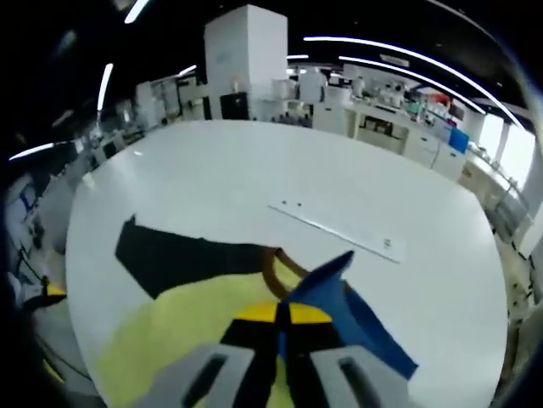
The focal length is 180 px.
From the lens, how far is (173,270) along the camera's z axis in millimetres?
261

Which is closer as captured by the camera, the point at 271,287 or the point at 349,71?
the point at 271,287

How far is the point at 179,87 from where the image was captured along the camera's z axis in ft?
12.096

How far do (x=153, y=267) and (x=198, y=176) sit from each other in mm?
324

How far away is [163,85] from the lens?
3295mm

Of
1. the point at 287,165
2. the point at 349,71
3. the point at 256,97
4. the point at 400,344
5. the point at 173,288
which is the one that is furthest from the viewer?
the point at 349,71

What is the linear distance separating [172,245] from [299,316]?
310 millimetres

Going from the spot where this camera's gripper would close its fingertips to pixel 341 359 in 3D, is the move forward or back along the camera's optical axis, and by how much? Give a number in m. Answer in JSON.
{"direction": "back", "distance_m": 0.077}

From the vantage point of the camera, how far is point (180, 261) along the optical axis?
278 millimetres

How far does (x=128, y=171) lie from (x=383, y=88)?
18.752ft

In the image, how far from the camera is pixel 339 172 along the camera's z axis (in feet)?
1.631

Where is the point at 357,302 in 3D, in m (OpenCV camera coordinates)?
(0.112, 0.120, 0.217)

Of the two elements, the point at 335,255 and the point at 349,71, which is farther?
the point at 349,71

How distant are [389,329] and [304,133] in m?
0.812

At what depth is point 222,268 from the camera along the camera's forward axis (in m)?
0.274

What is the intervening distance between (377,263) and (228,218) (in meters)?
0.305

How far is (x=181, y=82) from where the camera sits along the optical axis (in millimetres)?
3550

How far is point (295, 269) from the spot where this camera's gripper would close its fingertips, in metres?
0.147

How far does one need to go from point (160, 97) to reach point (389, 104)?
6.508 metres

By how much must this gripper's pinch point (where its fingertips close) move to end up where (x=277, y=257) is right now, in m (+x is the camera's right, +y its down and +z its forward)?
(-0.014, 0.009, 0.162)

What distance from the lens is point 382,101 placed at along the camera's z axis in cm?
358.4

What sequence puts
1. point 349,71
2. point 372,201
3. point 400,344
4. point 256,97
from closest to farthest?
point 400,344
point 372,201
point 256,97
point 349,71

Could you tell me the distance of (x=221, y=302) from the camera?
219 millimetres

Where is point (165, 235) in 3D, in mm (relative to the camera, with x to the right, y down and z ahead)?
(-240, 37, 326)

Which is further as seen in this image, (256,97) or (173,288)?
(256,97)

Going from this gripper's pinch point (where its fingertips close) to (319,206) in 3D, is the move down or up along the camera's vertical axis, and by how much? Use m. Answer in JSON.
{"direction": "up", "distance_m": 0.079}

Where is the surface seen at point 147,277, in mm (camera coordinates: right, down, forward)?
(-237, 108, 246)
